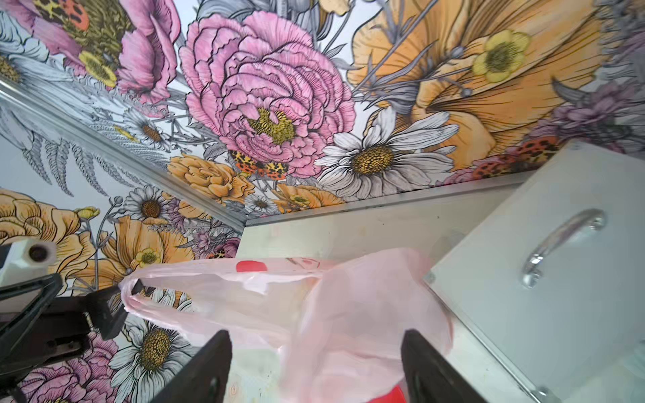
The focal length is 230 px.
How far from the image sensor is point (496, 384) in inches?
13.52

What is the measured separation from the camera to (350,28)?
0.984 ft

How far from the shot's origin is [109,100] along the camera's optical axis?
19.53 inches

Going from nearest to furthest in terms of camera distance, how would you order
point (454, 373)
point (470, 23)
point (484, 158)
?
point (454, 373) → point (470, 23) → point (484, 158)

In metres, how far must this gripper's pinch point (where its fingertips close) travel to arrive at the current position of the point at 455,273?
0.274

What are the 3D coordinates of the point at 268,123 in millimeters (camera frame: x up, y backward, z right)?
(174, -468, -100)

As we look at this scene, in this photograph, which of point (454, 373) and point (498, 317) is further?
point (498, 317)

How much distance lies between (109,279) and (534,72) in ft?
3.189

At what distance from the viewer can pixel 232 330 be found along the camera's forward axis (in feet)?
1.126

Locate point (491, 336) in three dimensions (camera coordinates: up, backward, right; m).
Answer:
(-0.129, -0.252, 0.196)

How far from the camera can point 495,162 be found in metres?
0.451

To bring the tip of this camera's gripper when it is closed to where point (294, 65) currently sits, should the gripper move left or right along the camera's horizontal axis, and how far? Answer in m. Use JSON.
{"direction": "left", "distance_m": 0.034}

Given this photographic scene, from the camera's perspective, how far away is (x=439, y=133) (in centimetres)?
41.3

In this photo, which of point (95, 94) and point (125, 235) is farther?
point (125, 235)

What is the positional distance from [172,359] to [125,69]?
29.36 inches

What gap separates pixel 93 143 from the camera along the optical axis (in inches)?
23.82

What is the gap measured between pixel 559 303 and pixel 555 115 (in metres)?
0.283

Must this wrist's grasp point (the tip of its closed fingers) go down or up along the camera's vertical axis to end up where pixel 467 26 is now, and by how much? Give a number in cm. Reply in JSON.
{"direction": "up", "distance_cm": 26.4}

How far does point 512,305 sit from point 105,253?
34.20 inches

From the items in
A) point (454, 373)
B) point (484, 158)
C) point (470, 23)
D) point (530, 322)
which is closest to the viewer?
point (454, 373)

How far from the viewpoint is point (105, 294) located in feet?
1.032

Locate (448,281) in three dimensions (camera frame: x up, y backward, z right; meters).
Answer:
(-0.085, -0.298, 0.174)

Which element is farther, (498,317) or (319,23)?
(319,23)

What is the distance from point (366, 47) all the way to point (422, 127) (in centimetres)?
16.9

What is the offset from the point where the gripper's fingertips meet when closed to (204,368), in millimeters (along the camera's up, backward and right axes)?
(5, 24, -34)

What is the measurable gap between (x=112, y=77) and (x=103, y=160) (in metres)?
0.296

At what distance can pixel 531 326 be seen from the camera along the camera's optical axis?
237 mm
